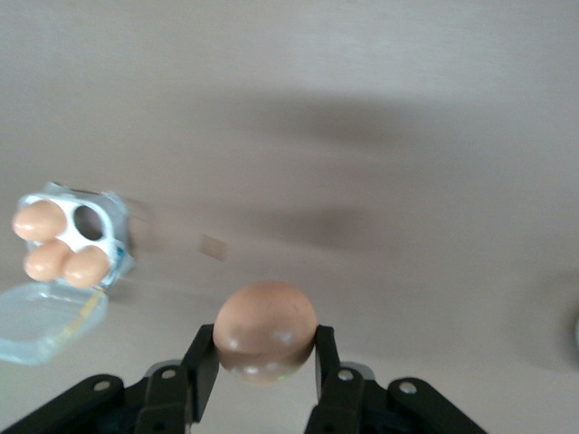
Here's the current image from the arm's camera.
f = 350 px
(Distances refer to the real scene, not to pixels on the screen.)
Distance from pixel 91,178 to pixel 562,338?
It comes to 51 cm.

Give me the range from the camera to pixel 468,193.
Pixel 468,193 sits about 31 cm away.

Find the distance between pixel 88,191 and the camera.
That's 38 cm.

